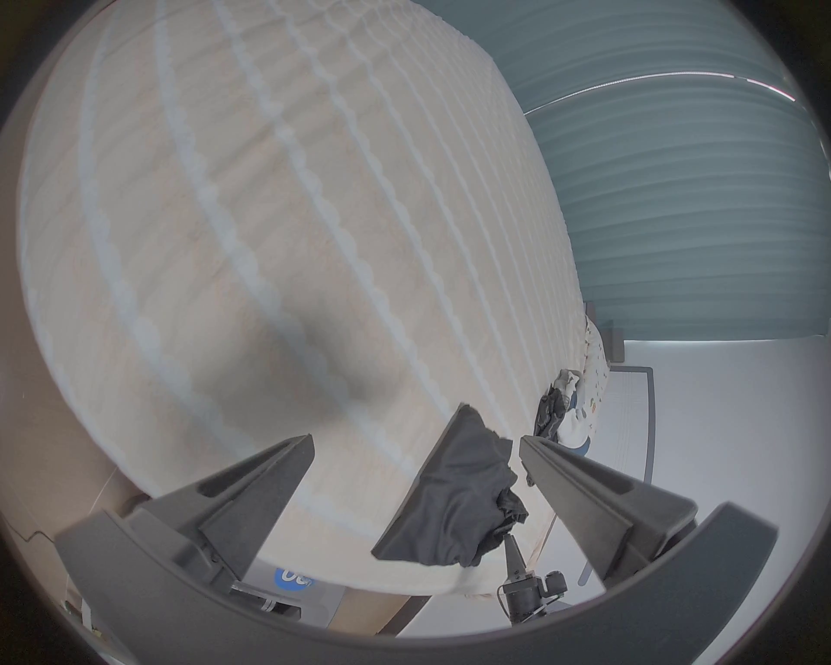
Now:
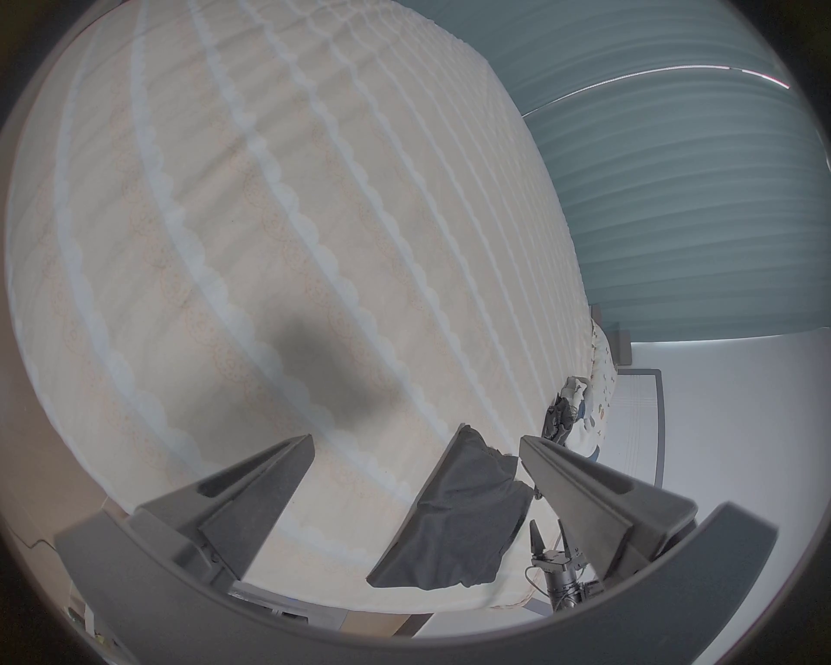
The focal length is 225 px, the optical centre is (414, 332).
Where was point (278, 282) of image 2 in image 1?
[303, 259]
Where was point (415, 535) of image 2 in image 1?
[418, 507]
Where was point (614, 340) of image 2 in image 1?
[608, 337]
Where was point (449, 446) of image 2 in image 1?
[449, 423]
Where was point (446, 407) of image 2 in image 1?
[448, 386]
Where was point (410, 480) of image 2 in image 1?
[414, 453]
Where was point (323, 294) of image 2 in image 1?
[342, 273]
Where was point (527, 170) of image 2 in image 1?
[528, 167]
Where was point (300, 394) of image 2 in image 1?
[319, 363]
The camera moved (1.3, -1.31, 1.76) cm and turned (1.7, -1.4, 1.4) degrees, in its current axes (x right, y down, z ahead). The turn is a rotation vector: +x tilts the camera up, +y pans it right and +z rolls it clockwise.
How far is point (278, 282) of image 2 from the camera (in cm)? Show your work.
Same point in image 1: (303, 259)
Lens distortion: too large to triangulate
Depth ~ 13.5 cm
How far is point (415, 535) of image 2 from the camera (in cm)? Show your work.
Same point in image 1: (418, 507)
Lens distortion: too large to triangulate
Depth ~ 17.9 cm
